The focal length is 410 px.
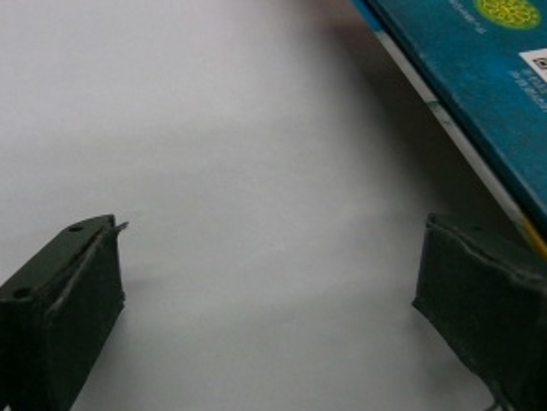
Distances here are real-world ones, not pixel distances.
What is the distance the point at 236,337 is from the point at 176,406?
0.024 m

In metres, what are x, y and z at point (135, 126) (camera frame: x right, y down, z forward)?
(-0.052, -0.030, 0.148)

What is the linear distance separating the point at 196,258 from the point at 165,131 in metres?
0.053

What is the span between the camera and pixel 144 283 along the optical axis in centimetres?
12.0

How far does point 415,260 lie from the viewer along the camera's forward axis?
5.59 inches

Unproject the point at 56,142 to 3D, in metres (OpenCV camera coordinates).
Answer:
(-0.078, -0.022, 0.138)

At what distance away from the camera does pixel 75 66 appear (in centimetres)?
15.8

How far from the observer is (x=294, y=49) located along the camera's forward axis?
189mm

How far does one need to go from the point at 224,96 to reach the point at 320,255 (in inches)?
3.01

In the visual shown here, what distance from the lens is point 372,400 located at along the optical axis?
0.378ft

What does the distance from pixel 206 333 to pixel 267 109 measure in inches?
3.67

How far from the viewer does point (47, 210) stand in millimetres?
125

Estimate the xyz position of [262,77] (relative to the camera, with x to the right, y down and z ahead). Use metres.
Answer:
(-0.005, -0.055, 0.175)

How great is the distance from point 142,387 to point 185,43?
0.141m

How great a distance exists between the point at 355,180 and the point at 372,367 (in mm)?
67

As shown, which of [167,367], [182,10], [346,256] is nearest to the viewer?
[167,367]

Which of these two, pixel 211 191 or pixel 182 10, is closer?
pixel 211 191

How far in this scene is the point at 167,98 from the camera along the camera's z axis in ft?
0.521

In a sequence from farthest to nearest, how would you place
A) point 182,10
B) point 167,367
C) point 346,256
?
point 182,10
point 346,256
point 167,367

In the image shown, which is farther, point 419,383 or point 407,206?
point 407,206

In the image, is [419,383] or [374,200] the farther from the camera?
[374,200]

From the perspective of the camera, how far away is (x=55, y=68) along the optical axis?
156 millimetres

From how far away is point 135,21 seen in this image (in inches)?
7.03
